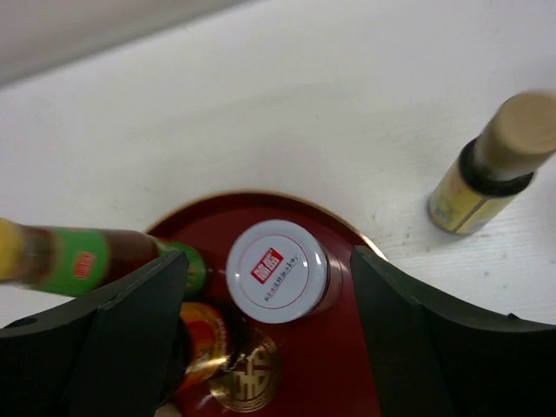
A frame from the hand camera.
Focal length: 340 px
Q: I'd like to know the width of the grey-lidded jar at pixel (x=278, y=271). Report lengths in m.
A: ~0.064 m
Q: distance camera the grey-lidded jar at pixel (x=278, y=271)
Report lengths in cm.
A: ~20.7 cm
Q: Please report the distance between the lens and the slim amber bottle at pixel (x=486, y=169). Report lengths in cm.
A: ~16.5 cm
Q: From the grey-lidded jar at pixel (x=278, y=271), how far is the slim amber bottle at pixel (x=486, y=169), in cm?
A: ~12.4 cm
